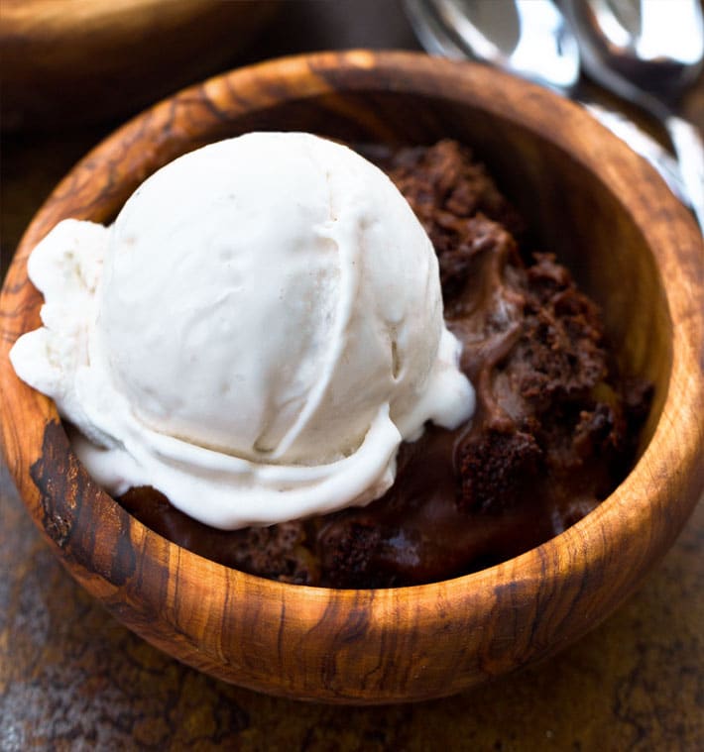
the scoop of vanilla ice cream @ (249, 331) physical width:
0.072 metres
